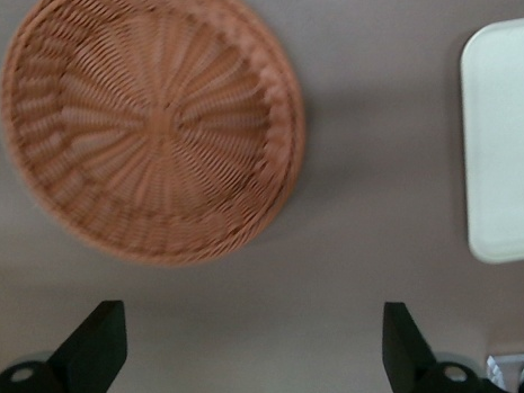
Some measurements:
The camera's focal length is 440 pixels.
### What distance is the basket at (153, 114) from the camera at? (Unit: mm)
about 454 mm

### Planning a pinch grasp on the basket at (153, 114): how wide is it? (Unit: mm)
about 287 mm

